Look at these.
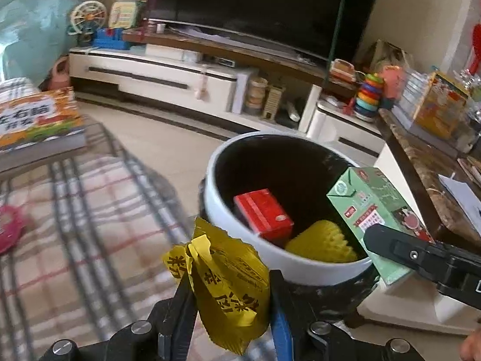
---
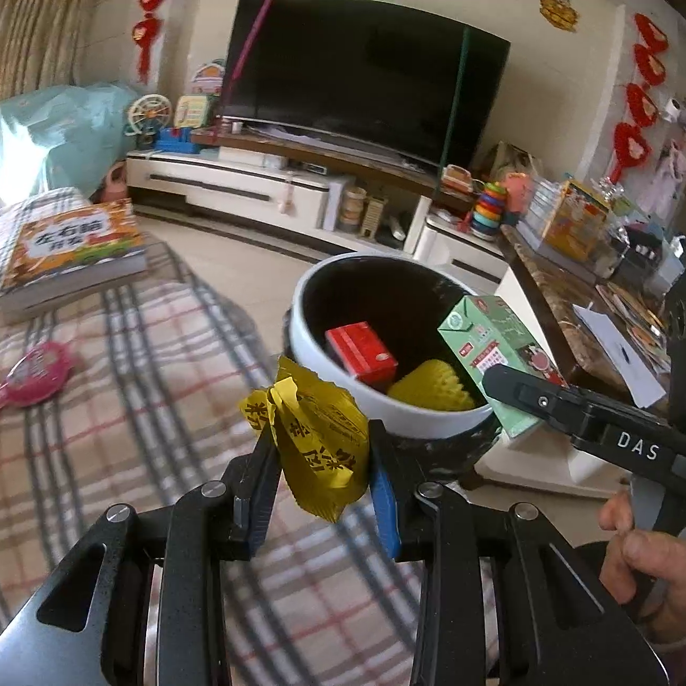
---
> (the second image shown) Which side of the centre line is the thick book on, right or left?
Left.
